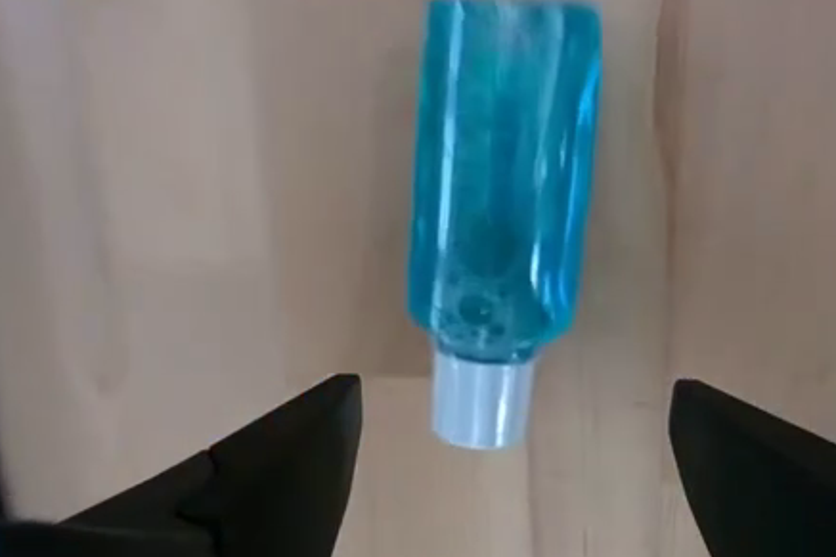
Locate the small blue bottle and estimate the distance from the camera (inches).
504,213, 4.5 inches
